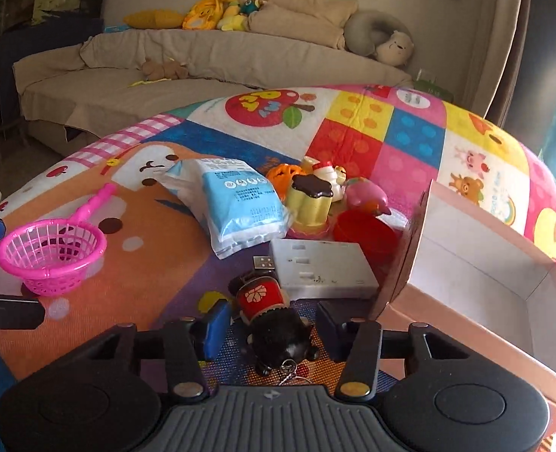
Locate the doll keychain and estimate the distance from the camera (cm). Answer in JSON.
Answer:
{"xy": [274, 319], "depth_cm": 14.6}

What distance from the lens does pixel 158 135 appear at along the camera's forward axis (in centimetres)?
36.8

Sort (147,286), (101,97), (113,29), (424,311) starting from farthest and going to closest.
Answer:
(113,29)
(101,97)
(147,286)
(424,311)

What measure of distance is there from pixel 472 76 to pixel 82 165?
1096 mm

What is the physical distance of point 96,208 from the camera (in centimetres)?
21.9

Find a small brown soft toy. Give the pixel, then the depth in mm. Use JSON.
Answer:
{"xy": [164, 70], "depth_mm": 1179}

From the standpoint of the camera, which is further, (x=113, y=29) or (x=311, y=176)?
(x=113, y=29)

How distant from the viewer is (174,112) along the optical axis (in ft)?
1.425

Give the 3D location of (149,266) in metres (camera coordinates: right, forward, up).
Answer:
(-0.094, 0.190, -0.029)

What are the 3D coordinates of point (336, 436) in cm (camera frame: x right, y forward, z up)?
(1.1, 4.1, -3.9)

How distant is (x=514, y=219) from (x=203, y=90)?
110.2 centimetres

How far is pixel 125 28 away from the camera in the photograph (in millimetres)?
1374

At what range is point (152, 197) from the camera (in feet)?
0.845

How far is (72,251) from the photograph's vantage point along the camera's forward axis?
0.581ft

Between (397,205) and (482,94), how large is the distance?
60.6cm

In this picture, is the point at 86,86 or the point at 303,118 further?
the point at 86,86

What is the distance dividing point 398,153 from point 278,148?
0.184 m

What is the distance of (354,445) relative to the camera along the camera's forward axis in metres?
0.038

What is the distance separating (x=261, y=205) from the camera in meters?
0.213

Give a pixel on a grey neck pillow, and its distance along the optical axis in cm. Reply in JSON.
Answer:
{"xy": [372, 35], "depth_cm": 97.5}
